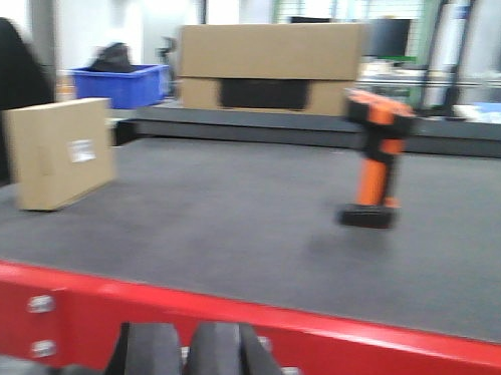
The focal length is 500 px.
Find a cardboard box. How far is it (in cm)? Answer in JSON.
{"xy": [60, 152], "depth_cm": 73.6}
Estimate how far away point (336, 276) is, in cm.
53.6
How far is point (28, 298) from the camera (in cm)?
50.0
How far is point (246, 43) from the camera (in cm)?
155.1
